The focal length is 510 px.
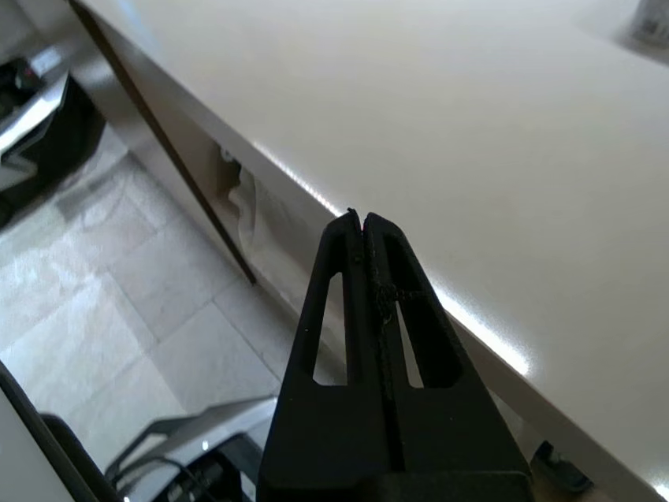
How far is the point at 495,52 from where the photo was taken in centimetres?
45.5

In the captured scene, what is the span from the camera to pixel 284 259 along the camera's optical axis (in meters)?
0.967

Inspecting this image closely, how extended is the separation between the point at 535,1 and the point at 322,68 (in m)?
0.208

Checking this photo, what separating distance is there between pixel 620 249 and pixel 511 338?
9.4 centimetres

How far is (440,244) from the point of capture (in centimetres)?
35.5

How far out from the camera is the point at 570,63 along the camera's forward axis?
1.414ft

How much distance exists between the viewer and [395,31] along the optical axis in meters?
0.497

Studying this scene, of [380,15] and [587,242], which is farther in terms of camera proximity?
[380,15]

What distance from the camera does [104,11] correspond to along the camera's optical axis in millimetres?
624

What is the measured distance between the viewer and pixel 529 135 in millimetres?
395

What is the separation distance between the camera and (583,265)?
328 millimetres

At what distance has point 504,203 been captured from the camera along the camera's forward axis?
365 millimetres

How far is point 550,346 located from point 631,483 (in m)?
0.079

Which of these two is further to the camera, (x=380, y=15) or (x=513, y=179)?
(x=380, y=15)

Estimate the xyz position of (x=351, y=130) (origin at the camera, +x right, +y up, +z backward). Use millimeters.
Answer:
(14, 100, -432)

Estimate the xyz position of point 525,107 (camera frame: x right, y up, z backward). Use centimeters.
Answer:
(15.0, 11.3, -41.2)

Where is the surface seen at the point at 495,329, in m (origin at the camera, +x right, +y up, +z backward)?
(0.097, -0.048, -0.315)

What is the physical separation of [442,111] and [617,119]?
0.128 metres

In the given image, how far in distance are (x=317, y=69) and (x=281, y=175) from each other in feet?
0.417

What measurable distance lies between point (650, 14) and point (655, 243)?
18.9 cm
